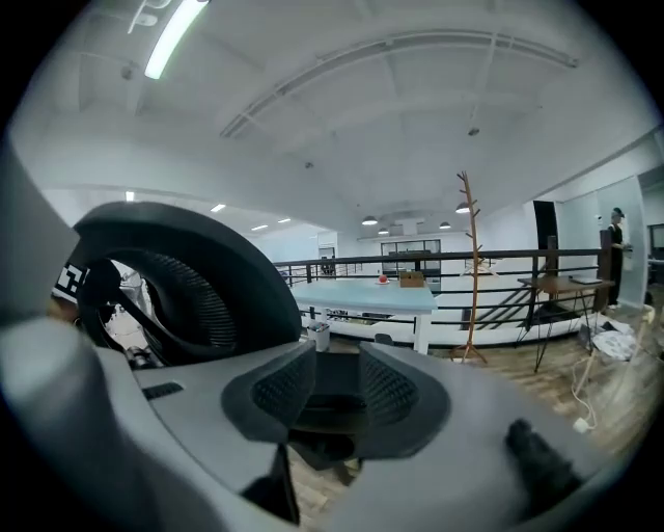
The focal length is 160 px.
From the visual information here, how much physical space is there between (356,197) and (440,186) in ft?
10.902

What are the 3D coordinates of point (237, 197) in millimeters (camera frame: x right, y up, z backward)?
(-1964, 1355, -2723)

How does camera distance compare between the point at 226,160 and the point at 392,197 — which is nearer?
the point at 226,160

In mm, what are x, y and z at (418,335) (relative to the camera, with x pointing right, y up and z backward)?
(909, -756, -1504)

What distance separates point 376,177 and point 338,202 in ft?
6.547

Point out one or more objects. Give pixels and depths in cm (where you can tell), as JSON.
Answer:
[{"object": "desk", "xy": [363, 296], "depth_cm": 111.4}, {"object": "coat stand", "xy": [475, 265], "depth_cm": 106.1}, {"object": "backrest", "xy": [197, 281]}]

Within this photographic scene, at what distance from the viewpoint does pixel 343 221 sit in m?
7.017

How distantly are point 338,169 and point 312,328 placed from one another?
4493 millimetres

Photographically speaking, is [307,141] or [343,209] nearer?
[307,141]

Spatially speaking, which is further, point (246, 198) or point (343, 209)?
point (343, 209)

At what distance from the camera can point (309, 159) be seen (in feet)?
12.274

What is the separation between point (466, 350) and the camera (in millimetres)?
1076

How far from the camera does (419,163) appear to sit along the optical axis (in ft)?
12.554

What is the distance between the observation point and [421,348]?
0.829 m

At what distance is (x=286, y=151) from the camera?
3245 mm

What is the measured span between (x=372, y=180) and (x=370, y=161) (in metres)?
1.000

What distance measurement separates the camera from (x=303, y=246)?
8109 mm

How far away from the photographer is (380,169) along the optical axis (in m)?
4.310
